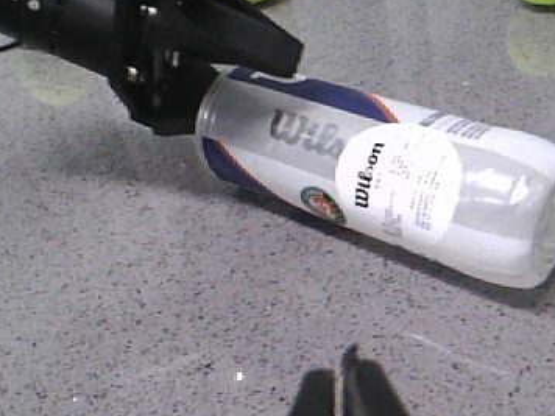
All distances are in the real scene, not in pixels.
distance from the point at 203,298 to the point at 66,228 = 121 millimeters
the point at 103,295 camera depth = 429 millimeters
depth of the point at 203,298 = 412 millimeters
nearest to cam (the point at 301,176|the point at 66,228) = the point at 301,176
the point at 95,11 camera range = 388 millimeters
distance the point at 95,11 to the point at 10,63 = 341 millimeters
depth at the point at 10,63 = 695 millimeters
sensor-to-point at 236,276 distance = 422 millimeters
